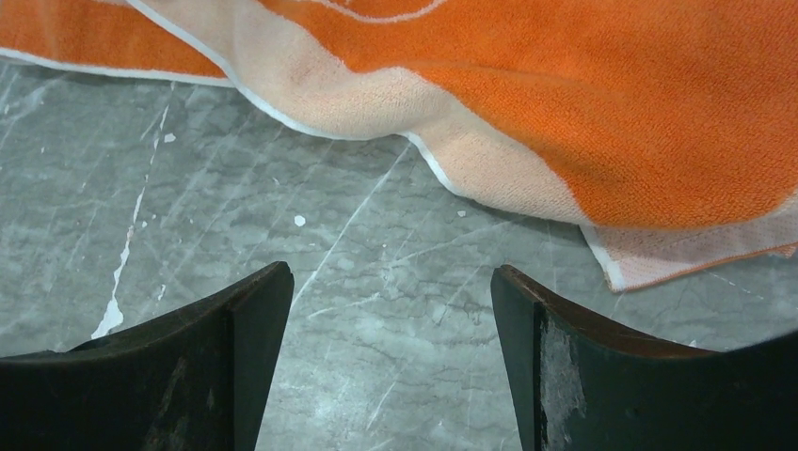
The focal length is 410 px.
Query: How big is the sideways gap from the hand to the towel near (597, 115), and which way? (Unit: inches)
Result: 3.6 inches right
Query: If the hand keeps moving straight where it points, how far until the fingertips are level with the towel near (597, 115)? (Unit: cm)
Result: 7.4 centimeters
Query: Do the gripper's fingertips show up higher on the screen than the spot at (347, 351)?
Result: yes
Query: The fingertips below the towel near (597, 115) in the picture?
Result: yes
